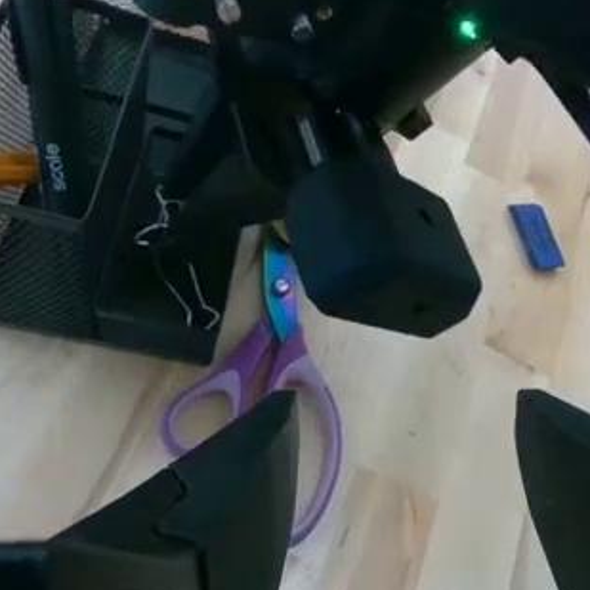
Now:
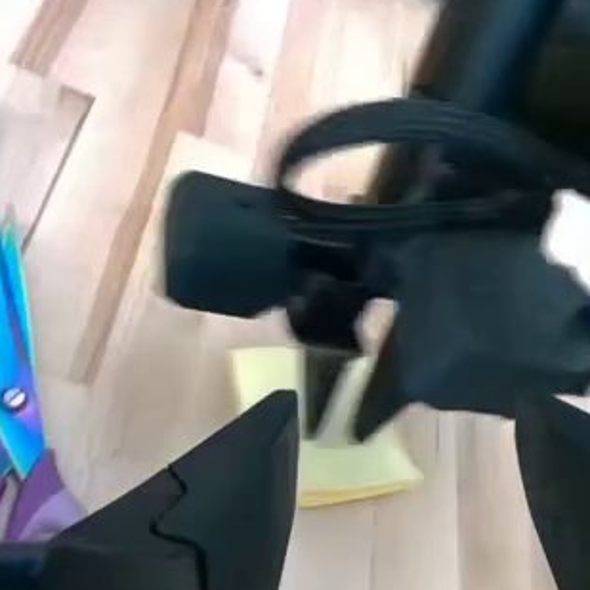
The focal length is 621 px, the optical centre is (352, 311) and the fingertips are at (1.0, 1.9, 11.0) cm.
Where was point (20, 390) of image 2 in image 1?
[285, 281]
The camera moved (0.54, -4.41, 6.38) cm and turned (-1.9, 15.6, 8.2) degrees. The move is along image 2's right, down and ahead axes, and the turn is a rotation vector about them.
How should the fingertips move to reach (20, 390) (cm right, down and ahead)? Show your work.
In image 1: (285, 281)
Lens distortion: small
Without the rotation = (285, 281) rotated by (1.9, -15.6, -8.2) degrees = (99, 281)
Shift in y = 281 - 390 = -109 px
Pixels from centre = 281 - 311 = -30 px
Depth = (focal length · move down - pixels from centre · move ahead) / shift = (621 · (-4.41) - (-30) · 6.38) / (-109) = (-2738.61 - (-191.4)) / (-109) = -2547.21 / (-109) = 23.4 cm
Right of the camera ≈ -12.7 cm
Down from the camera ≈ 3.0 cm
Offset = (right, down, depth) - fingertips = (-12.7, 3.0, 23.4) - (1.0, 1.9, 11.0) = (-13.7, 1.1, 12.4) cm
Between the fingers? no
